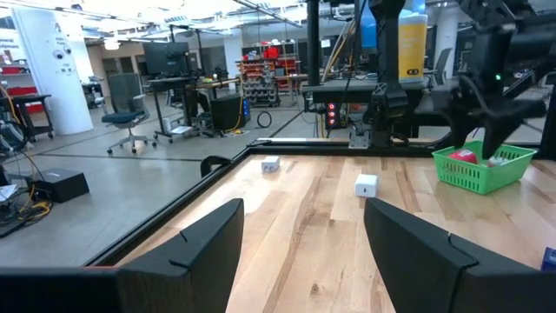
**From the camera's point of view, which is nearer: the spot at (458, 278) or the spot at (368, 178)?**
the spot at (458, 278)

**Find the distance between the spot at (33, 182) and the spot at (376, 209). Spell it out.**
three hundred sixty-four centimetres

**Depth-wise, which is further back, the spot at (33, 182) or the spot at (376, 209)?**
the spot at (33, 182)

**Check whether the distance from the camera to the spot at (512, 65) exceeds 20 centimetres.**
yes

**How much distance separates the camera from the spot at (112, 89)? Spell it out.**
three hundred forty-five centimetres

**how far is it the spot at (62, 23) to the spot at (112, 89)
Spell it out.**
two hundred twenty-nine centimetres

